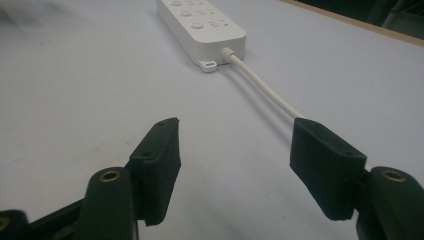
(1) Straight-line distance, the strip located at x=200, y=22 to the point at x=106, y=65?
(A) 0.126m
(B) 0.062m
Solution: (A)
(2) Straight-line distance, the point at x=247, y=131 to the point at x=297, y=28?
(A) 0.488m
(B) 0.071m
(C) 0.135m
(D) 0.257m
Solution: (D)
(3) Straight-line distance, the point at x=153, y=66 to the point at x=76, y=157?
(A) 0.063m
(B) 0.134m
(C) 0.284m
Solution: (B)
